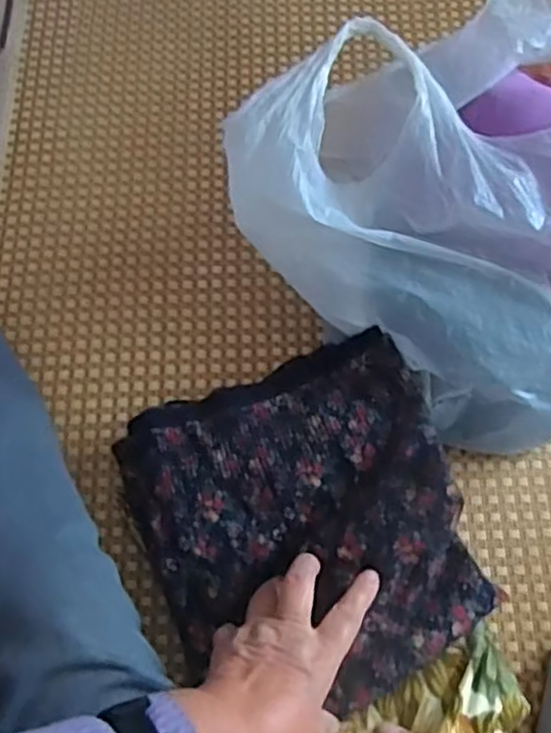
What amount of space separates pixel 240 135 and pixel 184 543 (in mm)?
320

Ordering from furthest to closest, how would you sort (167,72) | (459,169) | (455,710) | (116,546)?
(167,72) → (116,546) → (459,169) → (455,710)

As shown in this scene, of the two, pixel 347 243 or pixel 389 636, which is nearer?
pixel 389 636

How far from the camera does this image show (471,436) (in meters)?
0.594

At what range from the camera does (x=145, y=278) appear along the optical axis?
2.298 ft

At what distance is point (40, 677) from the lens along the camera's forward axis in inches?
16.92

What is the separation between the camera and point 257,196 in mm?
581

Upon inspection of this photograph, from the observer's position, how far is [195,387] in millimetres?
660

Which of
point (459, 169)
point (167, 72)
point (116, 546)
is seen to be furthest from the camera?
point (167, 72)

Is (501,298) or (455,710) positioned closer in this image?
(455,710)

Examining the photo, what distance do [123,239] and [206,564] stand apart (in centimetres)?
33.6

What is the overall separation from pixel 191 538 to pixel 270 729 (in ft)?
0.573

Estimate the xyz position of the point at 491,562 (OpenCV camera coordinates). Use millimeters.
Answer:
(176, 160, 589)

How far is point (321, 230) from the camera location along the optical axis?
1.881 ft

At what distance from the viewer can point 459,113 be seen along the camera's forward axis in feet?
1.901

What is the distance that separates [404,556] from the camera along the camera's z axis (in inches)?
20.39

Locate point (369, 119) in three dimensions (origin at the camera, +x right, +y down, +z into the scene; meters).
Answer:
(0.080, -0.209, 0.620)

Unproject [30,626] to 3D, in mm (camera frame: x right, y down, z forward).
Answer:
(-145, 155, 435)

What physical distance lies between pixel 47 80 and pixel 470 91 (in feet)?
1.527

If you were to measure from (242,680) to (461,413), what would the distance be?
10.81 inches

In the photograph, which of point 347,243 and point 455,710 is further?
point 347,243

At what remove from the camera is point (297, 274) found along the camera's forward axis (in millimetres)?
596

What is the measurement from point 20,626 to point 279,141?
15.06 inches
